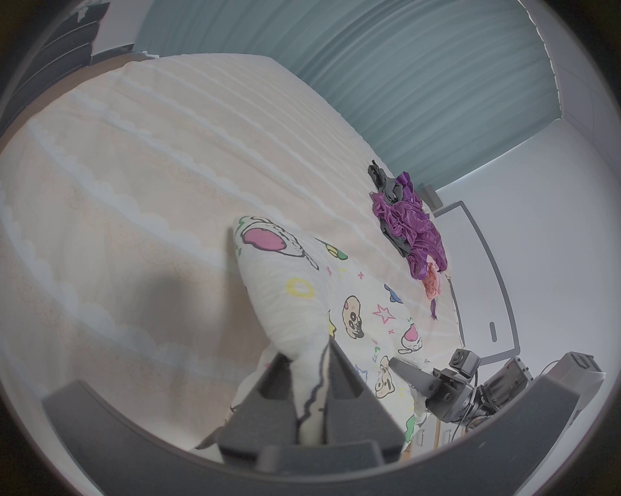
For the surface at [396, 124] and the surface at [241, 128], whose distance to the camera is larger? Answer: surface at [396, 124]
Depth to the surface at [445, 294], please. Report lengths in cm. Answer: 82.7
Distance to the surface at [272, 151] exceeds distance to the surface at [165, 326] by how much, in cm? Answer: 15.2
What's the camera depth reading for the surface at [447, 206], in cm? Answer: 144.9
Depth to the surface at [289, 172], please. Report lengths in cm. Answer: 23.7
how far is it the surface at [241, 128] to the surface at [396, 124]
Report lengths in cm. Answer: 148.0
